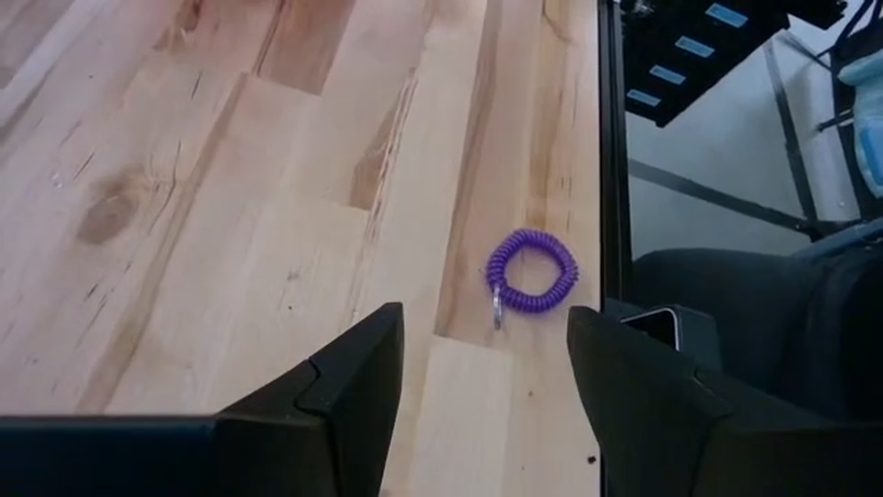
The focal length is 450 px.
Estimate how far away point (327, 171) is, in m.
0.24
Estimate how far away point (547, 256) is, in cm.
25.5
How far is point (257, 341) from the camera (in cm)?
19.4
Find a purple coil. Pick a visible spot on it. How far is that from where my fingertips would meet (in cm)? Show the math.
Where the fingertips would meet: at (486, 330), depth ≈ 11.0 cm
Purple coil: at (531, 239), depth ≈ 25.1 cm
Ahead = object depth - fingertip depth = 25.1 - 11.0 = 14.1 cm
Right of the fingertips ≈ 3.9 cm
Down from the fingertips ≈ -2.6 cm
Total distance = √(ahead² + right² + down²) = √(14.1² + 3.9² + (-2.6)²) = 14.9 cm
